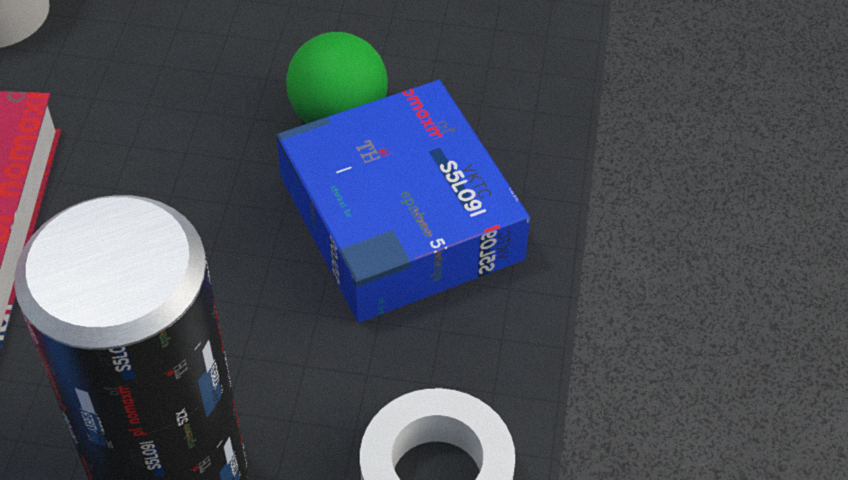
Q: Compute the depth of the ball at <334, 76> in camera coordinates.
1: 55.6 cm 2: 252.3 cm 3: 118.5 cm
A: 1
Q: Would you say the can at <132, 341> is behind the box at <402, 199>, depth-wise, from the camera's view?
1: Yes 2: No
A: 2
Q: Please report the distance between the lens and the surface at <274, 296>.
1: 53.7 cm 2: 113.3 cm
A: 1
